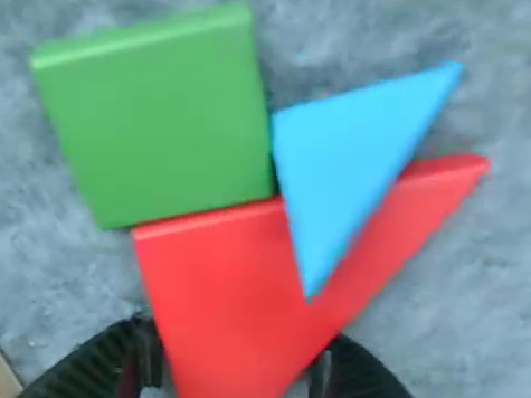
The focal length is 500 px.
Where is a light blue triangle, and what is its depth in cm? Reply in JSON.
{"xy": [356, 170], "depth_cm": 8.6}
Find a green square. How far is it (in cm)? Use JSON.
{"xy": [160, 112], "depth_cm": 8.8}
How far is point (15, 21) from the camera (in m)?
0.091
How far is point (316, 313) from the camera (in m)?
0.107
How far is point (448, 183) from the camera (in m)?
0.094
